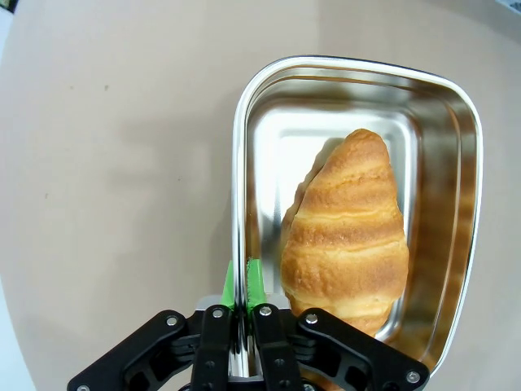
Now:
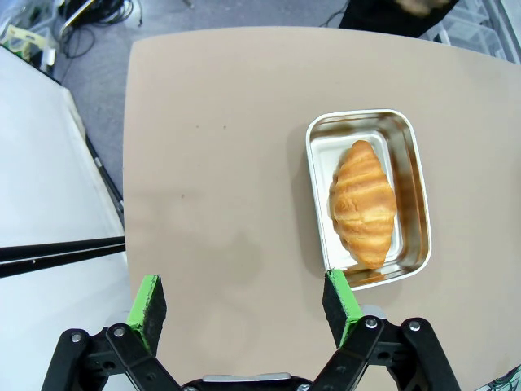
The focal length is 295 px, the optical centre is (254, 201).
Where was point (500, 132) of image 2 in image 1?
out of view
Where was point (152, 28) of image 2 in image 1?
out of view
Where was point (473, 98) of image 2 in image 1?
out of view
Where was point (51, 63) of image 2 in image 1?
out of view
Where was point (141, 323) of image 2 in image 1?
on the gripper
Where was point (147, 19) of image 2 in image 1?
out of view
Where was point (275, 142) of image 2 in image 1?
[192, 111]
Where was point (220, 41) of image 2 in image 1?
out of view
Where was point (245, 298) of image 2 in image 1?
hidden
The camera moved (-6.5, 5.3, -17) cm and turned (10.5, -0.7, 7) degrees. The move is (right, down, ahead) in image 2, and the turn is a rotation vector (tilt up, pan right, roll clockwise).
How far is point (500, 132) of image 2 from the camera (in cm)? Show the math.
Match in image 1: out of view, so can't triangulate
Depth ≈ 34.9 cm
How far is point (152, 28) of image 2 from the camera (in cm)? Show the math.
Match in image 1: out of view, so can't triangulate
Depth ≈ 125.3 cm
